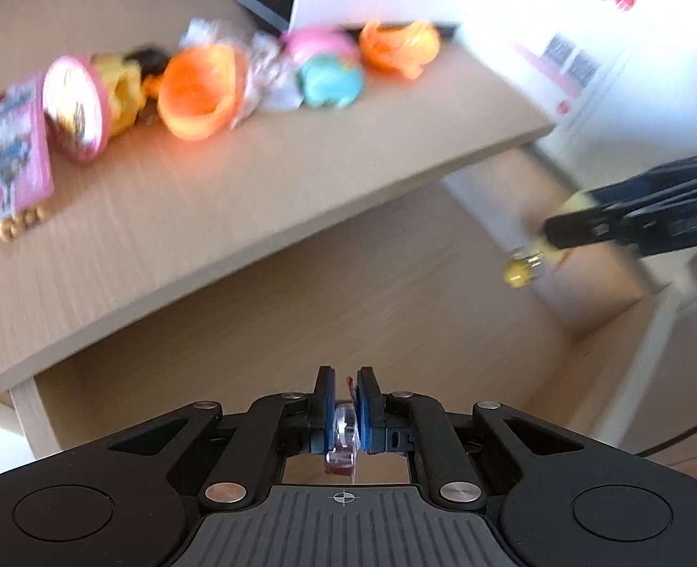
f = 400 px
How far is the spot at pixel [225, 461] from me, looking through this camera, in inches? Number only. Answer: 2.7
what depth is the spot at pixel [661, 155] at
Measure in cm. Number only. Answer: 28.0
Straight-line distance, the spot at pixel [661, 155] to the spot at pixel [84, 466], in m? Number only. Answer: 0.450
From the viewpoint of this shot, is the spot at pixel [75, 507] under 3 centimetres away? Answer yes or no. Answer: no
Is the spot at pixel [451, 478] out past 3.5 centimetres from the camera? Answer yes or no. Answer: yes
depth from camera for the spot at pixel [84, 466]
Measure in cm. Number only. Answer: 5.8
